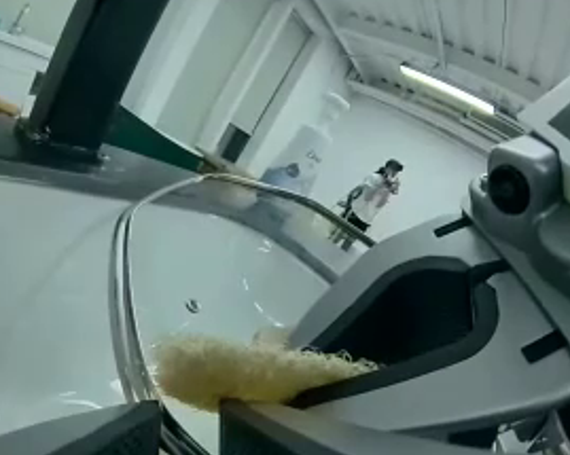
What is the depth value of the point at (403, 326)?
1. 2 cm
2. 7 cm
3. 14 cm
4. 4 cm
3. 14 cm
I want to know how far the point at (367, 26) is from the camera.
1. 371 cm
2. 699 cm
1. 371 cm
Is the point at (204, 43) less than 150 cm out from the lens?
1. Yes
2. No
2. No
Distance of the point at (325, 371) from the lens?
1. 5 cm
2. 2 cm
3. 11 cm
4. 1 cm
3. 11 cm
The point at (399, 85) vs the point at (9, 9): is the first one nearer the camera?
1. No
2. Yes
1. No
